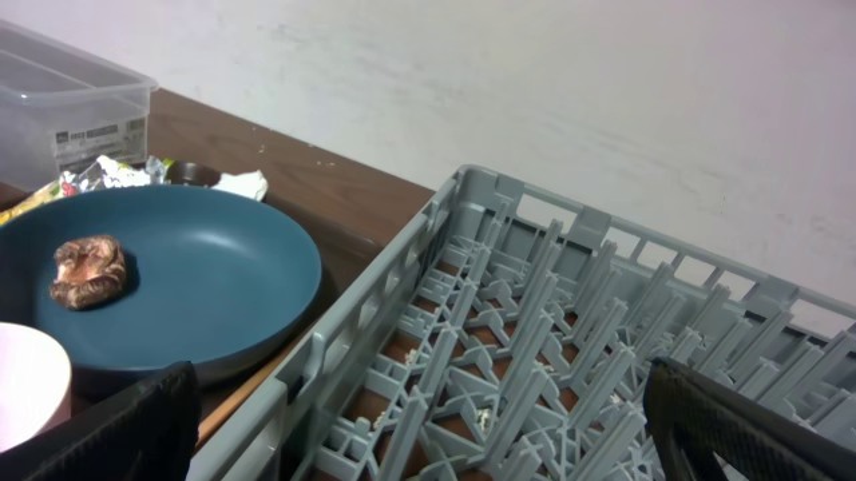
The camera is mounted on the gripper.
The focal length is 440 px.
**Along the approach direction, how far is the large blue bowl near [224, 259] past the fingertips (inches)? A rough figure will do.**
10 inches.

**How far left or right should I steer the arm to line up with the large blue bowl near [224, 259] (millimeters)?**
170 millimeters to the left.

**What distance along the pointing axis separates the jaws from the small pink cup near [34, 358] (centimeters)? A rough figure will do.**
6 centimeters.

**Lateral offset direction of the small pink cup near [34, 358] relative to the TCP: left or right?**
Left.

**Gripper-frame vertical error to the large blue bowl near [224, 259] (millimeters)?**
97 millimeters down.

